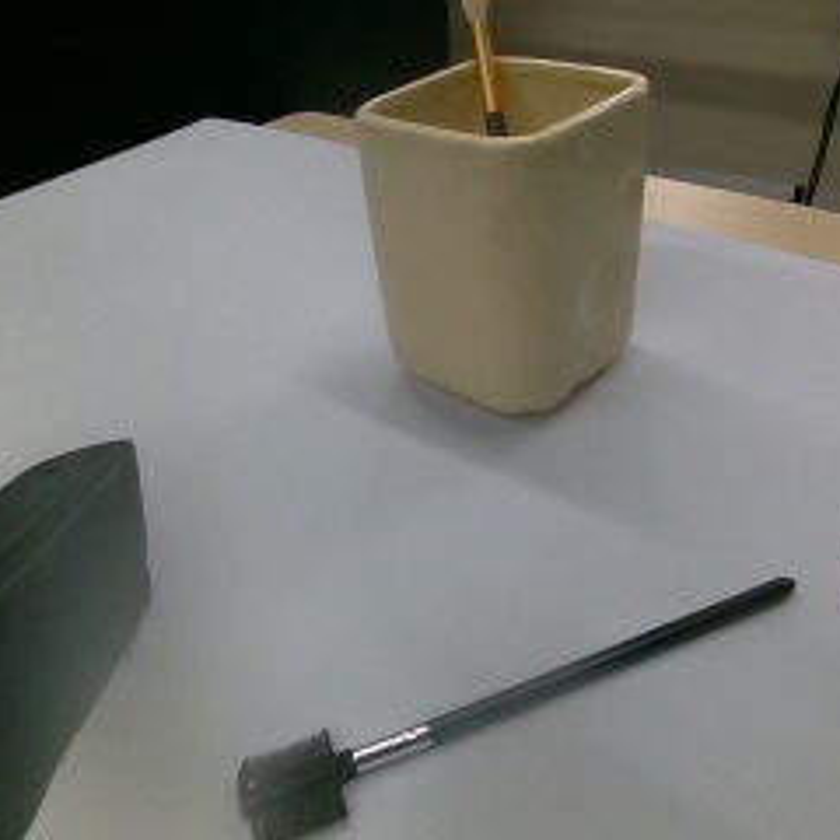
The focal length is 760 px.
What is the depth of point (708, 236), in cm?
39.3
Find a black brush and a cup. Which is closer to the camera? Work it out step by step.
Black brush: pixel (292, 778), depth: about 18.8 cm
Cup: pixel (505, 215), depth: about 23.5 cm
Compare the depths: 18.8 < 23.5
Answer: black brush
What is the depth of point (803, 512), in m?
0.241
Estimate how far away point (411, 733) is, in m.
0.195
